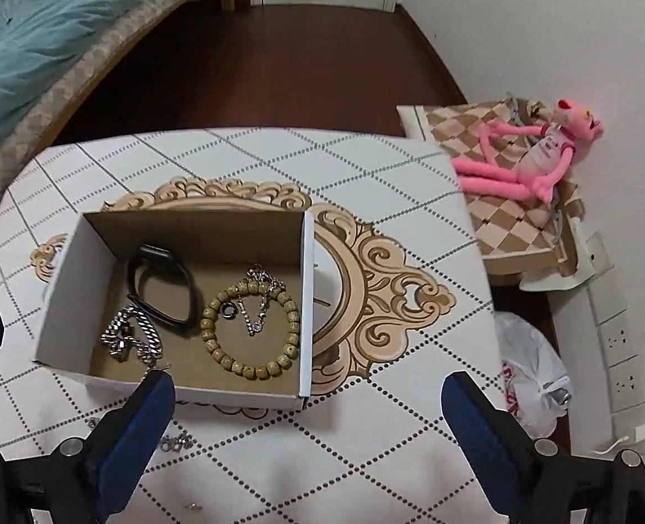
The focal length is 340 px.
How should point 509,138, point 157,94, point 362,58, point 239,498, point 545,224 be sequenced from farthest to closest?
point 362,58, point 157,94, point 509,138, point 545,224, point 239,498

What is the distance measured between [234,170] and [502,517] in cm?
39.4

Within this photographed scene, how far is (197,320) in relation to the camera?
245mm

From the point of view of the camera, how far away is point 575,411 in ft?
1.742

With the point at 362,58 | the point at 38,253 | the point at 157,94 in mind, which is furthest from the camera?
the point at 362,58

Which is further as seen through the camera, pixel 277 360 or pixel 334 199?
pixel 334 199

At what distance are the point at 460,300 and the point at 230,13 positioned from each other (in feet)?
7.171

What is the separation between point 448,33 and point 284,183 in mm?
1369

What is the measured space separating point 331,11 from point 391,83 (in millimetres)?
969

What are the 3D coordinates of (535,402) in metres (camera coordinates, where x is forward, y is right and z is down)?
(0.481, 0.376, 0.239)

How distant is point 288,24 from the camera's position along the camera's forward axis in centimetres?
155.1

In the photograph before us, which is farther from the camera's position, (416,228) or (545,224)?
(545,224)

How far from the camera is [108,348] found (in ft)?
0.738

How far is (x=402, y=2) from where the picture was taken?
5.578 feet

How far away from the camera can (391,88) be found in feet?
4.044

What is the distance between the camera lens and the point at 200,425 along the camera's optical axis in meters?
0.209

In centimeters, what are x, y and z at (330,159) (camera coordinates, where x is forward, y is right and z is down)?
(34.8, 0.9, -10.7)

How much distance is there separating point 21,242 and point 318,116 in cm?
99.0

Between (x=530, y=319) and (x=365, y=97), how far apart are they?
94.3 centimetres

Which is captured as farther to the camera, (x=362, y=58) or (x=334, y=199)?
(x=362, y=58)

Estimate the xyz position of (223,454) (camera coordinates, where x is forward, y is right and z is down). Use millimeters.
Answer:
(201, -67, 130)

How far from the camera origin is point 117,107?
1.094 meters

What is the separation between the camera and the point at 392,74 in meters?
1.297
